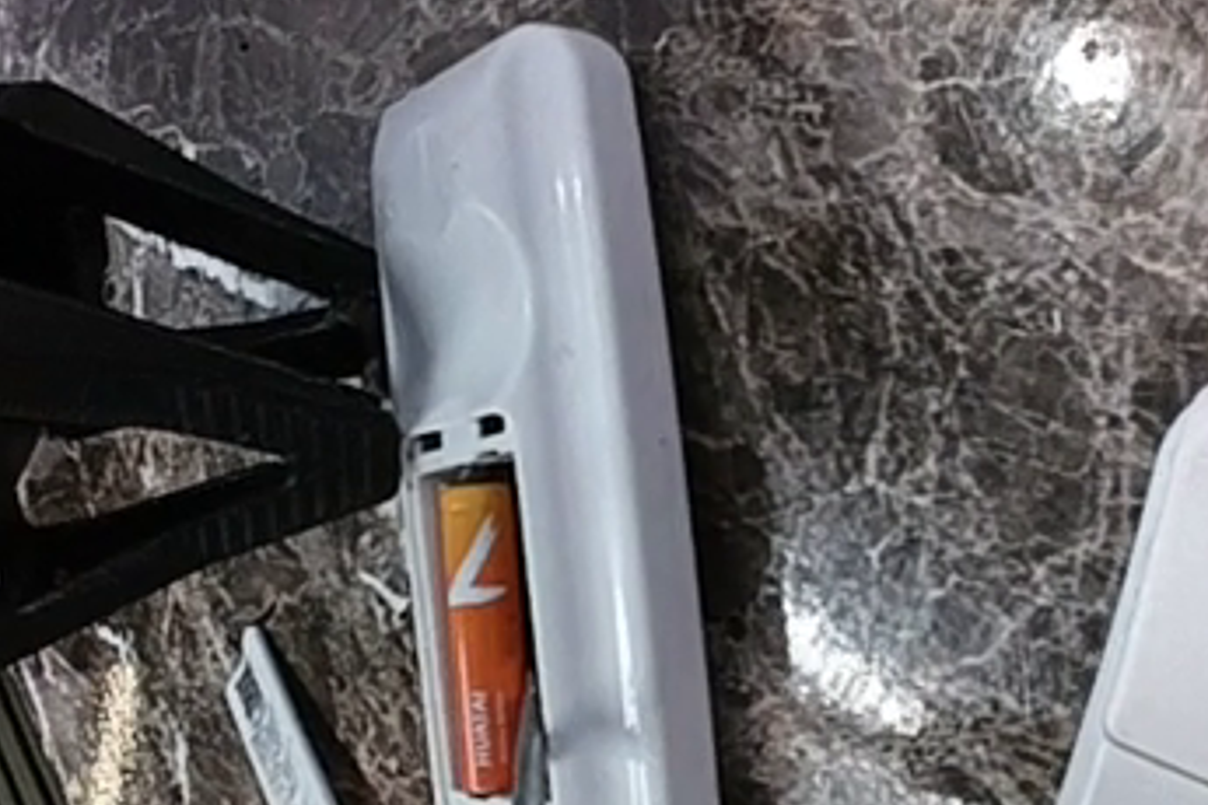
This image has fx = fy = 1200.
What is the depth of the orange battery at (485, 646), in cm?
16.1
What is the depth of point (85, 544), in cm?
17.1
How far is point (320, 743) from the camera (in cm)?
23.8
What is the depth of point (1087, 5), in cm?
10.8
